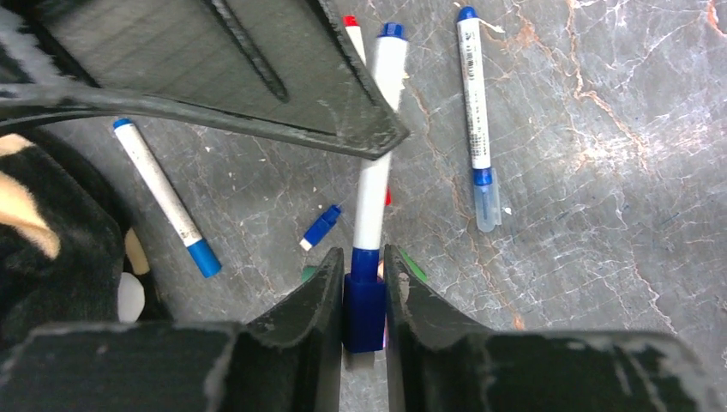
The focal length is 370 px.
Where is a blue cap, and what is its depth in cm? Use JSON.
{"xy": [203, 255], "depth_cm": 30.6}
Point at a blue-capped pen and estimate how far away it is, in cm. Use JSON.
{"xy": [468, 21], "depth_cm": 20.7}
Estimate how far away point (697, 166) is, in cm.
20.9
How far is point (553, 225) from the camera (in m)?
0.238
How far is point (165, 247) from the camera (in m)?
0.330
